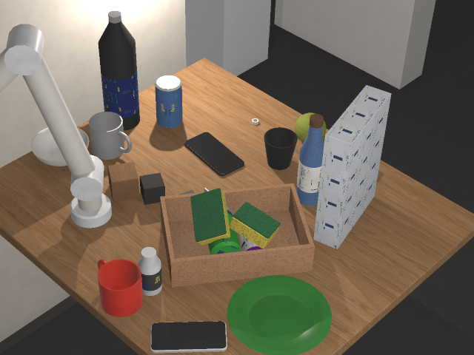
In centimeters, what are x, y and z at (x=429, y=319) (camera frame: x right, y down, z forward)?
(57.7, 42.6, 272.6)

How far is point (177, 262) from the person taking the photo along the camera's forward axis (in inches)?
72.54

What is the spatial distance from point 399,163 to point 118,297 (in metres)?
1.720

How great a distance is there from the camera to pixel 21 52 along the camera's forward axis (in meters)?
1.707

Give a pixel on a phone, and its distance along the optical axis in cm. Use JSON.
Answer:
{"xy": [188, 336], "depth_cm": 178.2}

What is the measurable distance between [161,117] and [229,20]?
1262 mm

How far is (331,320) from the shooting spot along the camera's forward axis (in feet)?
5.946

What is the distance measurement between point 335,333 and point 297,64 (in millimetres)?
2074

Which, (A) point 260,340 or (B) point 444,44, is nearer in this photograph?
(A) point 260,340

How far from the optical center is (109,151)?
7.148ft

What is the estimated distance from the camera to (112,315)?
5.993ft

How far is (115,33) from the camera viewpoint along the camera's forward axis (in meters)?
2.115

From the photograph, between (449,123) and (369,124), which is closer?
(369,124)

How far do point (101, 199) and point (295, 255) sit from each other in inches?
17.92

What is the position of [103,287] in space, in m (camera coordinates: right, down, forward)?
(-0.263, 0.216, 1.783)

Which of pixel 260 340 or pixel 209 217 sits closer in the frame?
pixel 260 340

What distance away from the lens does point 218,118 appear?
2.325 metres

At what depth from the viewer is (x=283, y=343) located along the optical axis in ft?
5.827
